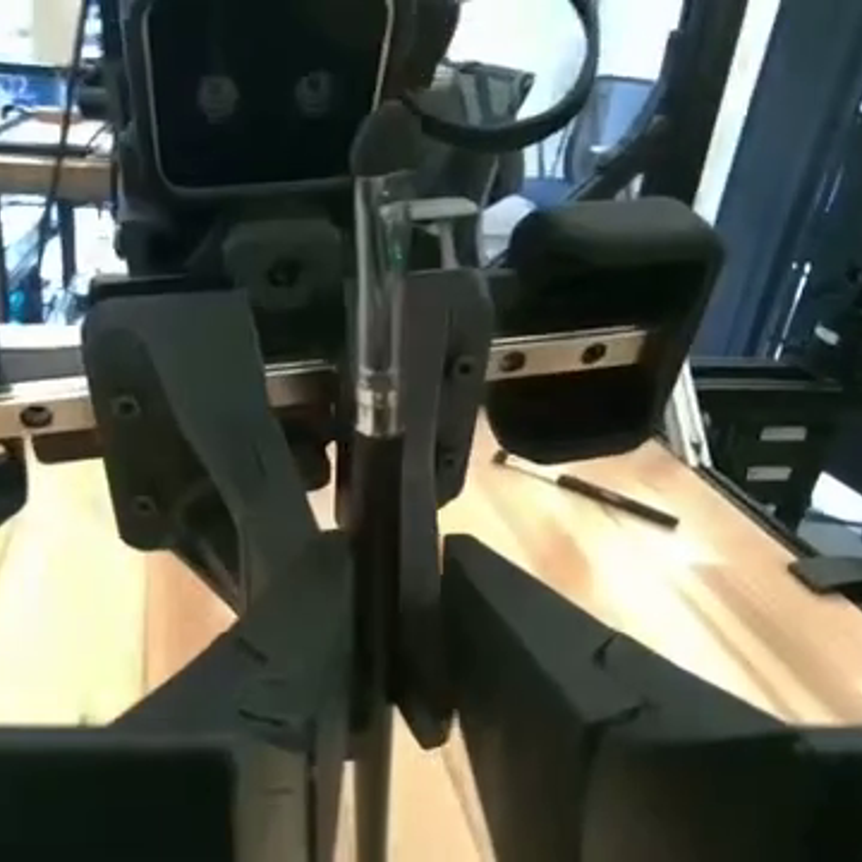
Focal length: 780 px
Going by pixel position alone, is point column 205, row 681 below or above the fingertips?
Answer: Below.
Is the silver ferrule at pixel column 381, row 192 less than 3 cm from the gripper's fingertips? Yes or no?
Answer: No.
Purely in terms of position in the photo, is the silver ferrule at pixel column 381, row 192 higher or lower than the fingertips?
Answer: Higher.
